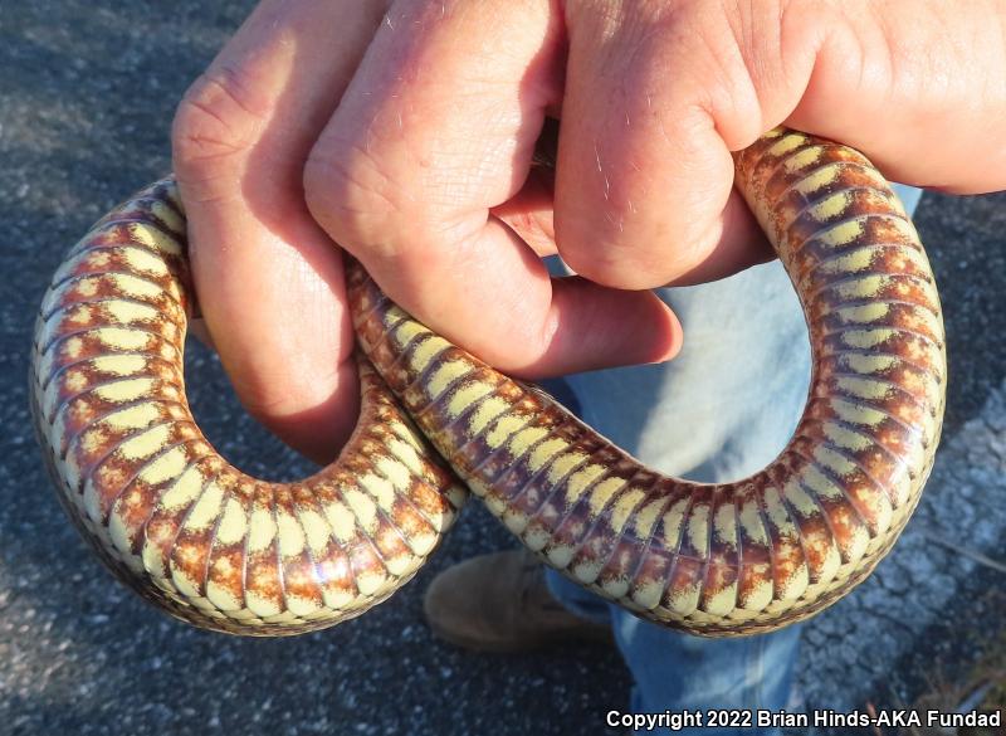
> Quick check: how far is the spot at column 727, row 395 from the brown boot @ column 502, row 607? Reply in plain English.
Roughly 13.8 in in a straight line.
> Now determine: the brown boot @ column 502, row 607 or the spot at column 696, row 584, which is farther from the camera? Reply in plain English.
That would be the brown boot @ column 502, row 607.
> What's the depth of the spot at column 530, row 336 in this frame? Reply in plain English.
37.6 in, roughly.
> What's the distance between the spot at column 696, row 584 and the spot at column 530, row 336? Reply in plain English.
It comes to 6.7 in.
